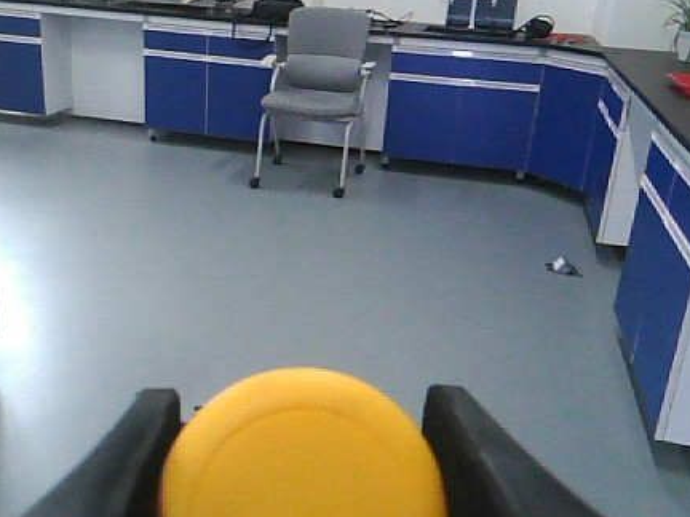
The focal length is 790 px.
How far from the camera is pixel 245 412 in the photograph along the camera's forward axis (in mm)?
102

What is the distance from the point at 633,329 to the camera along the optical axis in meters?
2.388

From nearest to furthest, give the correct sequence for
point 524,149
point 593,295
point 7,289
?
1. point 7,289
2. point 593,295
3. point 524,149

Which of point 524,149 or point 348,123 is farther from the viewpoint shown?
point 524,149

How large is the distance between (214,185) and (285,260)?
1094mm

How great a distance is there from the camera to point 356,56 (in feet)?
13.884

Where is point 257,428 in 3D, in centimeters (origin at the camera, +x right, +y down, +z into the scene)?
(-1.1, 2.1, 10.0)

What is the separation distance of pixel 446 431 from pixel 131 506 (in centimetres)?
4.1

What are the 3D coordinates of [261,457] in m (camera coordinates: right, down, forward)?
(-0.010, 0.025, 0.098)

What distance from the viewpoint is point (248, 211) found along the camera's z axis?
363.3cm

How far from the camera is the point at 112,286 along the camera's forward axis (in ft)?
8.943

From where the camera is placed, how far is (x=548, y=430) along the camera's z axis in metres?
2.110

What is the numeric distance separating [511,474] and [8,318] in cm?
259.7

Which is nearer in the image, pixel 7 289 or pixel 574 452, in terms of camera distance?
pixel 574 452

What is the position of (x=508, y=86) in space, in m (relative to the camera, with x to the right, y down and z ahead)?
(0.870, -0.917, 4.272)

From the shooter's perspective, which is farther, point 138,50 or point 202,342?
point 138,50

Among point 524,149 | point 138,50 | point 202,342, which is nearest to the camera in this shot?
point 202,342

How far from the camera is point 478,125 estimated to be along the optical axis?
437.3 centimetres

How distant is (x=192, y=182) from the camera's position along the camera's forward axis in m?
4.036

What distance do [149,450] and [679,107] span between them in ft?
8.668

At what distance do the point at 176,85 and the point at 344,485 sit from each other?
4.732 meters

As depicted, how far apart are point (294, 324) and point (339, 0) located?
10.009 ft

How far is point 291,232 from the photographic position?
11.121ft
